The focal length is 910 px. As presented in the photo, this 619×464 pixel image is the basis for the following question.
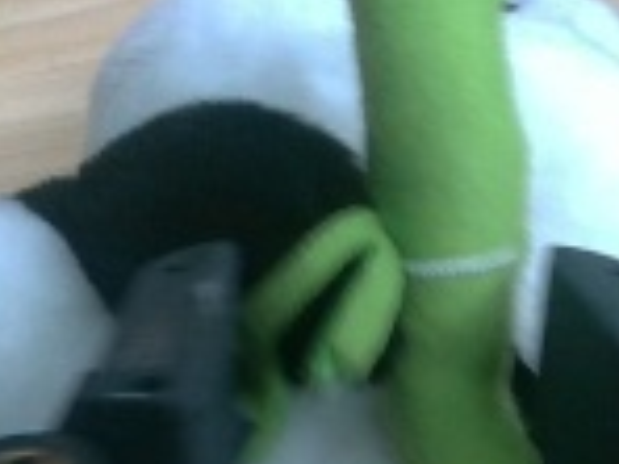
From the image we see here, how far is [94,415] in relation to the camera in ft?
0.24

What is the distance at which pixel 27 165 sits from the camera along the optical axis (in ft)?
0.80

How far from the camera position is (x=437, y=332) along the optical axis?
0.11 metres

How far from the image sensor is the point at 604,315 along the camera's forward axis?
84mm

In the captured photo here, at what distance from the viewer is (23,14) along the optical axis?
27.8 centimetres

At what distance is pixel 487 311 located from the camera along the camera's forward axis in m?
0.11

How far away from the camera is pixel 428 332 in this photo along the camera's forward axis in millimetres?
113

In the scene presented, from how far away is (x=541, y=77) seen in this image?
13.9 cm

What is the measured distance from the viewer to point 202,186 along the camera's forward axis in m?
0.12
